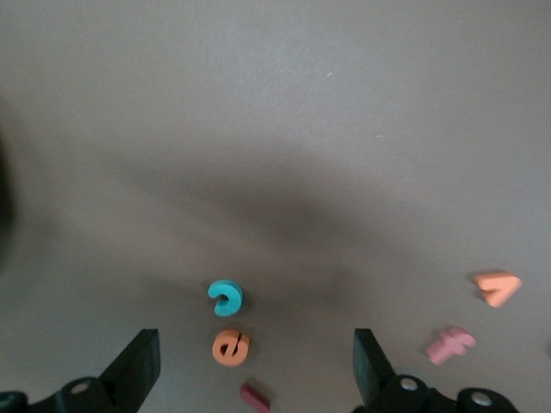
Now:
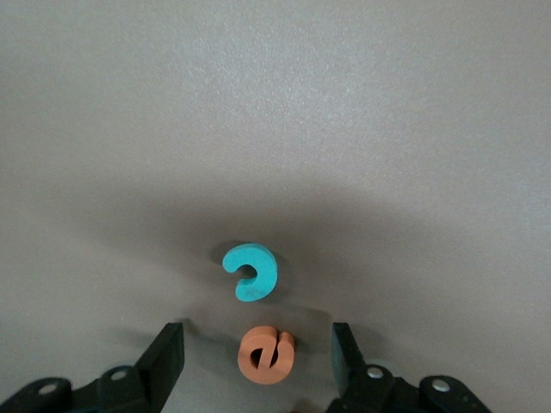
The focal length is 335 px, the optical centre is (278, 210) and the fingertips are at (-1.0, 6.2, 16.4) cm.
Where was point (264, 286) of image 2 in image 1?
[233, 308]
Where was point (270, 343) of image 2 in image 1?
[233, 342]
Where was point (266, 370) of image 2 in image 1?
[229, 357]
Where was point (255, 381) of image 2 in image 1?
[222, 364]
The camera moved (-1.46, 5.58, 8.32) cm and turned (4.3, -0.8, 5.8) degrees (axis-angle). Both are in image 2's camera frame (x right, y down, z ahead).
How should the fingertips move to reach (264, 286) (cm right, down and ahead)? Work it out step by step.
In image 1: (233, 308)
Lens distortion: small
With the camera's turn undone = (233, 308) rotated by (-4.3, 0.8, -5.8) degrees = (248, 340)
Disparity in y = 340 - 286 = 54 px
Pixels from centre = 340 - 210 = 130 px
Depth = (focal length * move down - pixels from centre * move ahead) / disparity = (335 * 5.58 - 130 * 8.32) / 54 = (1869.3 - 1081.6) / 54 = 787.7 / 54 = 14.6 cm
Right of the camera = (x - centre x) * depth / focal length = (264 - 278) * 14.6 / 335 = -0.6 cm
Down from the camera = (y - centre y) * depth / focal length = (286 - 210) * 14.6 / 335 = 3.3 cm
Offset = (right, down, depth) - fingertips = (-0.6, 3.3, 14.6) - (-1.0, 6.2, 16.4) = (0.4, -2.9, -1.8) cm
Is that point where the fingertips would close? no
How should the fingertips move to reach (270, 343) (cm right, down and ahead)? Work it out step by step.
In image 1: (233, 342)
Lens distortion: small, but the point shifts too little to triangulate reliably
Depth: about 15.0 cm
Right of the camera = (x - centre x) * depth / focal length = (270 - 278) * 15.0 / 335 = -0.4 cm
Down from the camera = (y - centre y) * depth / focal length = (343 - 210) * 15.0 / 335 = 6.0 cm
Offset = (right, down, depth) - fingertips = (-0.4, 6.0, 15.0) - (-1.0, 6.2, 16.4) = (0.6, -0.2, -1.4) cm
Is that point where the fingertips would close? yes
